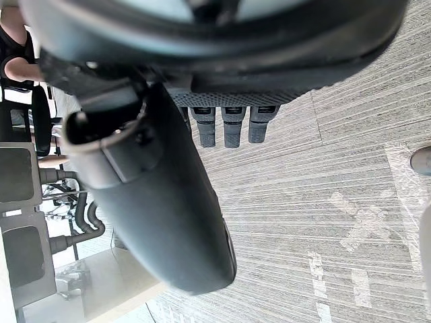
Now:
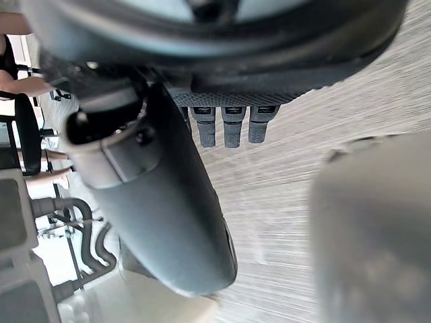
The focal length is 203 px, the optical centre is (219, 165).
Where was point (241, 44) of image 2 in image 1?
on the gripper
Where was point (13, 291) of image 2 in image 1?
[18, 233]
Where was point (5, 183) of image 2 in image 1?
[20, 150]
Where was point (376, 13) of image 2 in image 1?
on the gripper
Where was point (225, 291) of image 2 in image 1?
hidden
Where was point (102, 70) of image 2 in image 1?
on the gripper
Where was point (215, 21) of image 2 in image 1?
on the gripper
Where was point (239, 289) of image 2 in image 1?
hidden
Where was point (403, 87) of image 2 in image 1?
[304, 95]
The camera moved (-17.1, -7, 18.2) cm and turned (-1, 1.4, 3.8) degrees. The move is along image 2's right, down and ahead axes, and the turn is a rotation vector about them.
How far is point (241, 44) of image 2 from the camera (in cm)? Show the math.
In image 1: it moves with the camera, so can't triangulate
Depth ~ 4.3 cm
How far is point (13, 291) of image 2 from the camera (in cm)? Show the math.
In image 1: (18, 233)
Lens distortion: too large to triangulate
Depth ~ 57.8 cm
